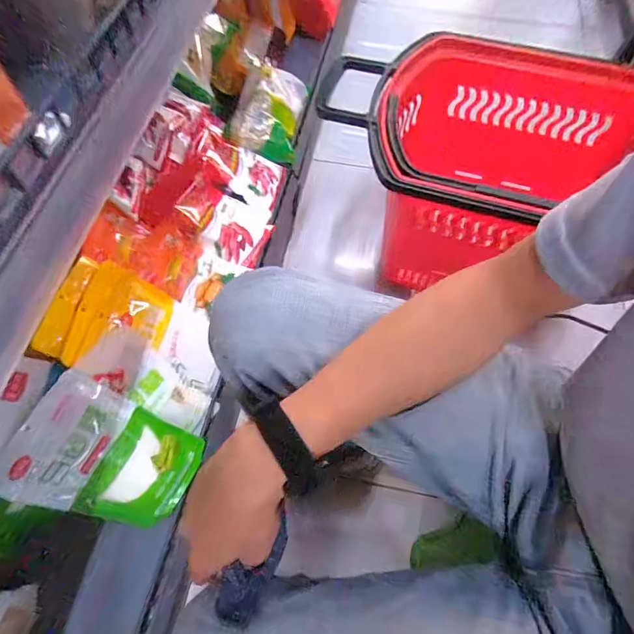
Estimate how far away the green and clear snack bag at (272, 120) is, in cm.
83.6
